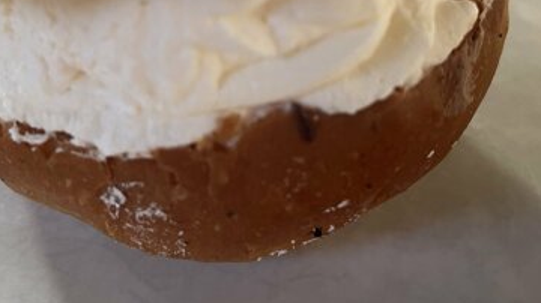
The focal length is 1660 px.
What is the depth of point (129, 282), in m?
0.232
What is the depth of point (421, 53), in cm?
21.6
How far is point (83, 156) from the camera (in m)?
0.216
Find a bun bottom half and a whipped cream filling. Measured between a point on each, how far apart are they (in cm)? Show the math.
Bun bottom half: at (254, 150), depth ≈ 21.2 cm
Whipped cream filling: at (220, 36), depth ≈ 20.7 cm
Difference across the image ≈ 1.5 cm
Depth difference = 21.2 - 20.7 = 0.5 cm
Total distance = √(difference across the image² + depth difference²) = √(1.5² + 0.5²) = 1.6 cm
